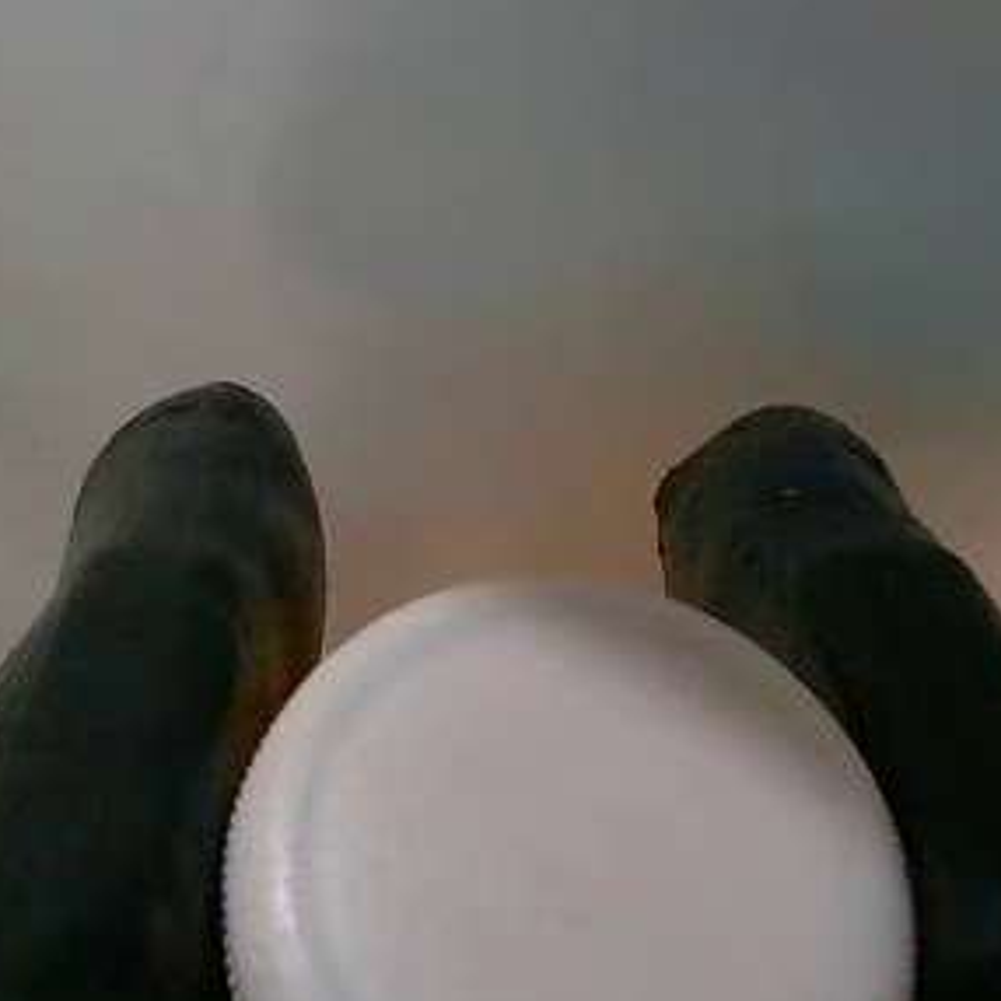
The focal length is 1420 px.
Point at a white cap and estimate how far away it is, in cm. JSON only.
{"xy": [572, 911], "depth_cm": 5.9}
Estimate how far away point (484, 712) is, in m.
0.06
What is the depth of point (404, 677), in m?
0.06
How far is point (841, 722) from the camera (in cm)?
6.6
